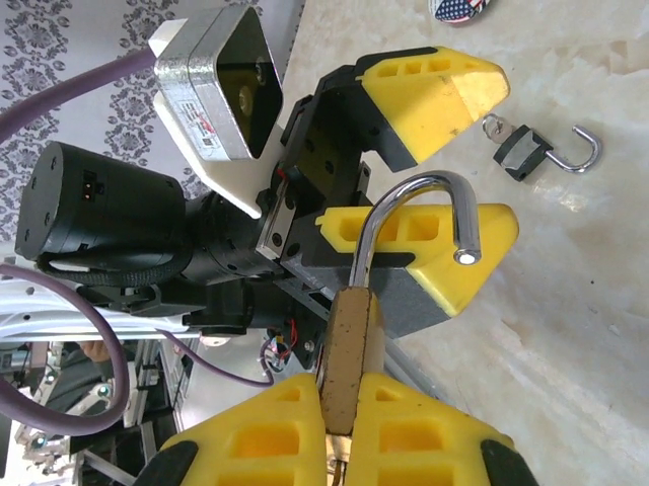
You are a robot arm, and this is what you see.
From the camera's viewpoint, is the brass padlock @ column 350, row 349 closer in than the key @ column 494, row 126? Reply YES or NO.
YES
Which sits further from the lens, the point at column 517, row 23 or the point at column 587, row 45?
The point at column 517, row 23
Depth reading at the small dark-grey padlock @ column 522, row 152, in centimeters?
28.4 centimetres
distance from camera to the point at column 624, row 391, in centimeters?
23.0 centimetres
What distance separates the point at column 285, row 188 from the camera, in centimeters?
17.8 centimetres
